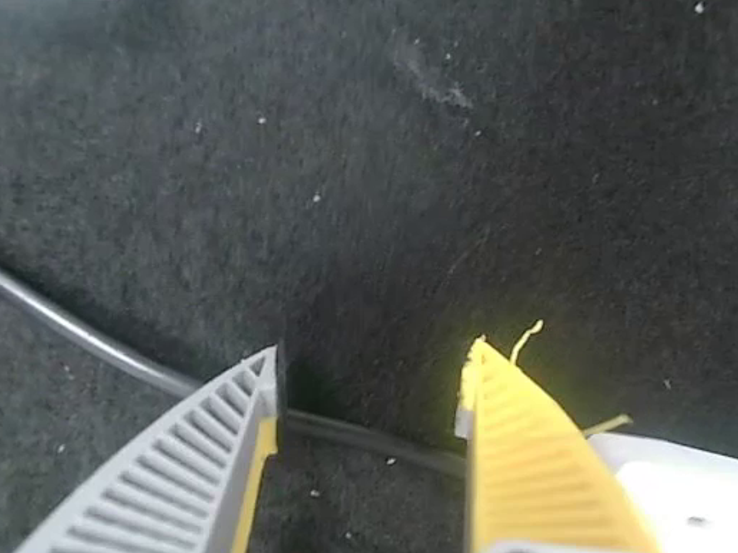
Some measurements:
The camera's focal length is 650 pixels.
Operator: Depth of the point at (12, 56) from the viewer?
A. 9.6 inches B. 3.2 inches C. 6.6 inches D. 4.6 inches
Robot: D. 4.6 inches
Operator: distance camera the point at (55, 116)
A. 9.1 inches B. 4.7 inches
Robot: B. 4.7 inches
Operator: So how far away from us is the point at (485, 493) in this picture?
A. 3.6 inches B. 7.0 inches
Robot: A. 3.6 inches
Operator: Which is the closer of the two, the point at (578, 533) or the point at (125, 380)?
A. the point at (125, 380) B. the point at (578, 533)
Robot: B. the point at (578, 533)
Operator: What is the depth value of the point at (427, 188)?
A. 2.4 inches B. 5.1 inches
Robot: B. 5.1 inches
Operator: How far away from the viewer does the point at (396, 400) sit?
A. 2.3 inches B. 5.3 inches C. 3.5 inches
Robot: B. 5.3 inches
Operator: Roughly how far is the point at (125, 380) from the point at (427, 188) in the actual scene?
A. 1.6 inches B. 2.8 inches
Robot: B. 2.8 inches
